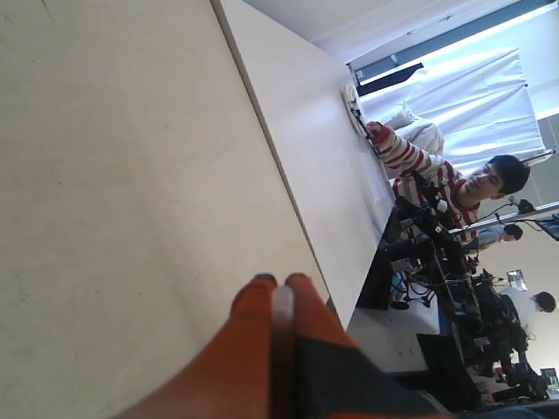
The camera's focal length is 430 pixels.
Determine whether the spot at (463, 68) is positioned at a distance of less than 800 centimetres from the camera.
yes
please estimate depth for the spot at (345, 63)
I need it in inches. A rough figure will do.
85 inches
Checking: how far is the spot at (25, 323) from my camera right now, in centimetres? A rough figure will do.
30 centimetres
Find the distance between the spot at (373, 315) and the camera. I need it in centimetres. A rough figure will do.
173 centimetres
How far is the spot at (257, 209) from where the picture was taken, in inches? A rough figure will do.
28 inches
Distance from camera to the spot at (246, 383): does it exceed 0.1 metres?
no
